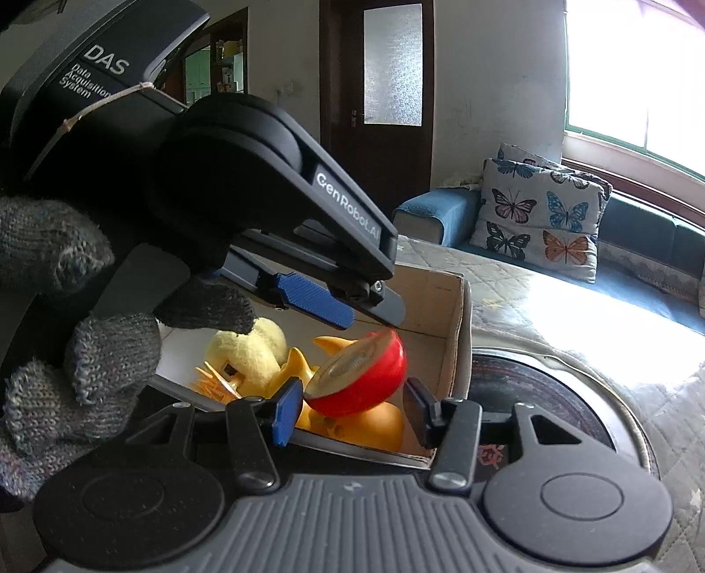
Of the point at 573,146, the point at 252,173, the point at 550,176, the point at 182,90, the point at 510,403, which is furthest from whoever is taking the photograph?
the point at 182,90

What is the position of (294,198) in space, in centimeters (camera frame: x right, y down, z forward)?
(-1.4, -2.5, 7.3)

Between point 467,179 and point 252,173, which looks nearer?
point 252,173

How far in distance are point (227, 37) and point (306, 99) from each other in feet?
4.42

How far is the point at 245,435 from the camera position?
0.07m

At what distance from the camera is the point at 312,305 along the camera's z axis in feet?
0.56

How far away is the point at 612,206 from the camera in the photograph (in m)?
1.21

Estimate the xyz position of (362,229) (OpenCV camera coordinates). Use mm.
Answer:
(3, -22, 95)

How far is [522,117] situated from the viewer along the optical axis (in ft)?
4.58

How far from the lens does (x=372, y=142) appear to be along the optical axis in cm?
215.0

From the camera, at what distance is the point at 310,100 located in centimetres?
204.0

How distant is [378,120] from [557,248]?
165.6 cm

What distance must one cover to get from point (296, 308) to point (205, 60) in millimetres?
4119

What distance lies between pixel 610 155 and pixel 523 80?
34.87 inches

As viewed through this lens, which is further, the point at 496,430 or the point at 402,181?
the point at 402,181

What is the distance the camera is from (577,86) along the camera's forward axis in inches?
60.40

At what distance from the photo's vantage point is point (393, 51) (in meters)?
1.83

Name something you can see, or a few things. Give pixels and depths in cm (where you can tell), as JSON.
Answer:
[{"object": "orange toys", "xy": [379, 423], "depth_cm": 16.8}, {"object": "grey knit glove", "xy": [110, 348]}, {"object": "red half-apple toy", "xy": [359, 379], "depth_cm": 12.4}]
